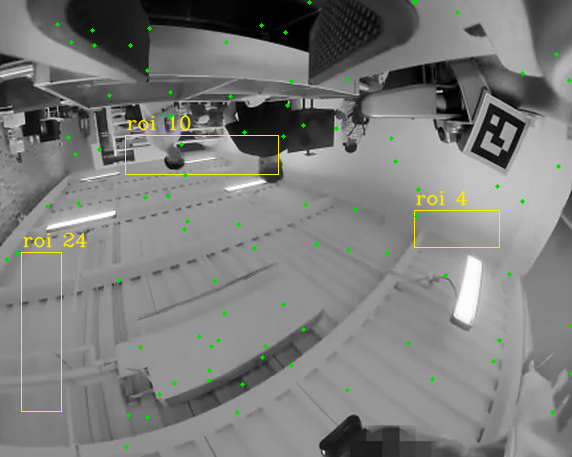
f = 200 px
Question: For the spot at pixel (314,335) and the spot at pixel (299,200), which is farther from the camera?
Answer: It would be the spot at pixel (299,200).

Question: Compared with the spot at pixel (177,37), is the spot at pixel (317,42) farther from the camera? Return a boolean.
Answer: false

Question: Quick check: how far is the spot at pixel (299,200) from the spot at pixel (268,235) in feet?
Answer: Looks like 4.8 ft.

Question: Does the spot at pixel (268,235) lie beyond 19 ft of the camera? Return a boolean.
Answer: false

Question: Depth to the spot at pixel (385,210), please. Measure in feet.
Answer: It's 12.0 ft away.

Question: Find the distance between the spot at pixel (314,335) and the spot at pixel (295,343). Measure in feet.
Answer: It's about 0.6 ft.

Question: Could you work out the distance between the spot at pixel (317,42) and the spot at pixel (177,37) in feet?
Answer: Looks like 0.9 ft.

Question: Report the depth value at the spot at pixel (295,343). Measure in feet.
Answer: Depth: 5.8 ft.

